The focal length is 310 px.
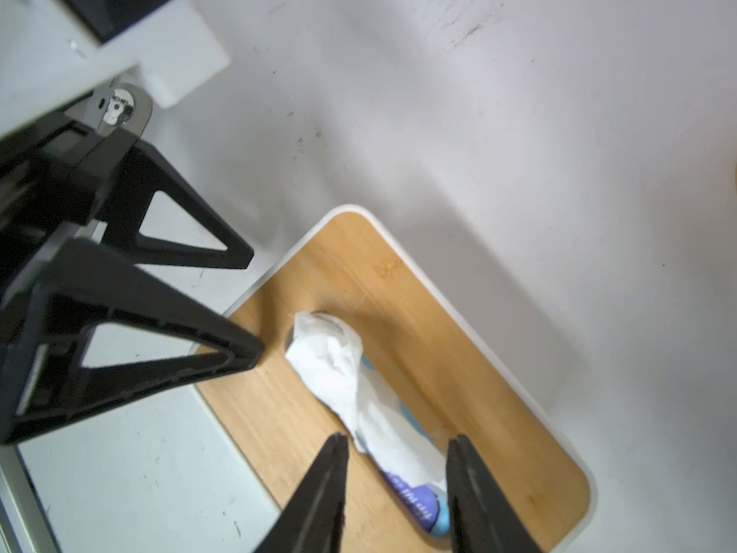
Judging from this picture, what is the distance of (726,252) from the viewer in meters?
0.20

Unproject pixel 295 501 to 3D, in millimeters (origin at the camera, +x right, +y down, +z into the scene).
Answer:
(-16, 46, 69)

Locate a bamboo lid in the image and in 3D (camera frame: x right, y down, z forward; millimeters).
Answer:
[472,383], at (48, 45, 138)

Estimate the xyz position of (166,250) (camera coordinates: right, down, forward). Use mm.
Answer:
(-114, -14, 185)

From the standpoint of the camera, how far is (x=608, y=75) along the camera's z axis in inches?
8.57

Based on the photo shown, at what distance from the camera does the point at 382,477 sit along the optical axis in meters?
0.14

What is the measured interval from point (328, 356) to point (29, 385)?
0.09 metres

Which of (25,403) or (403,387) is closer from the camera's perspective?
(25,403)

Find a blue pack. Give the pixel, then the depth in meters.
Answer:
(428,512), 0.137 meters

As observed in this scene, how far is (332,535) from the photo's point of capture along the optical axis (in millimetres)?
84

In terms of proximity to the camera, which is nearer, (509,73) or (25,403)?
(25,403)

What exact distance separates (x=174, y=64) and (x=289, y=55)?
17.7 centimetres

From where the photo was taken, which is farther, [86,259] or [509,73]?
[509,73]

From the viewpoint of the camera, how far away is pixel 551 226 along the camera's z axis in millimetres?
212

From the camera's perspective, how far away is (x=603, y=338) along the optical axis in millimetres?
200

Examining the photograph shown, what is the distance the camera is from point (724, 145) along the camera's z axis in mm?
202

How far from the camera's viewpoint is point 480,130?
0.739ft

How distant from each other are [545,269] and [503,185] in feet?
0.21

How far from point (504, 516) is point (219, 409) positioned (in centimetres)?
13.2
